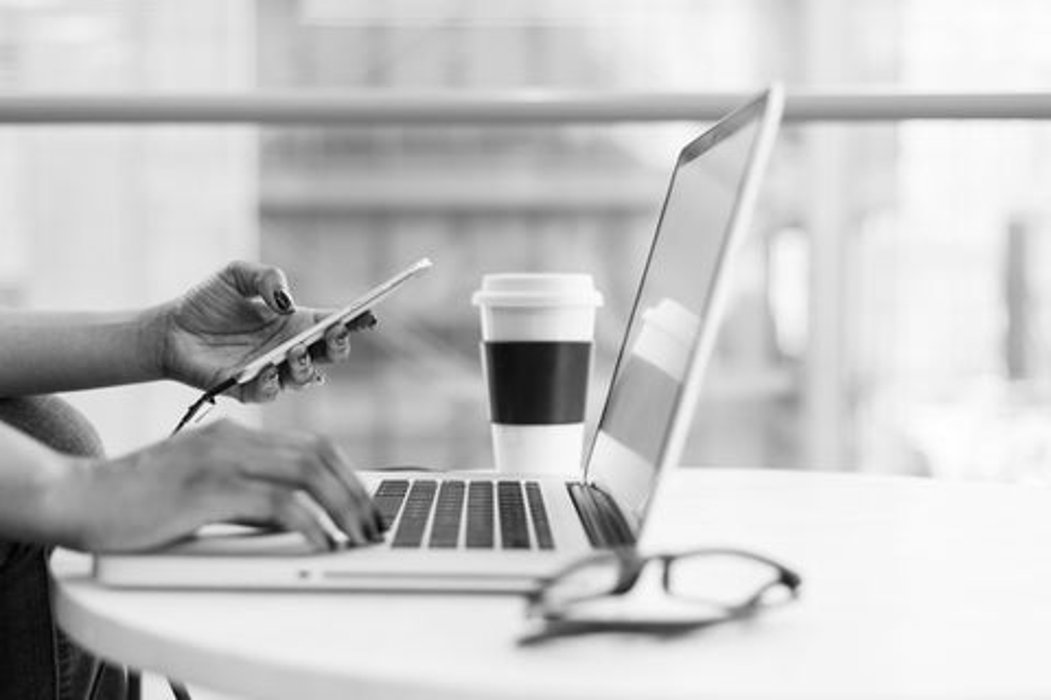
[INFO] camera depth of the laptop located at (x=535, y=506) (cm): 109.1
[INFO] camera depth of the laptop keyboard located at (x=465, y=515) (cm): 104.7
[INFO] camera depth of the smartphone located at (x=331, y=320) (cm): 118.5
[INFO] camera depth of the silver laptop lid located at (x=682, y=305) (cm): 107.0
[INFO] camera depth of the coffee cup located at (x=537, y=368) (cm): 132.0
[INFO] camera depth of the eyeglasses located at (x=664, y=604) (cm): 91.9
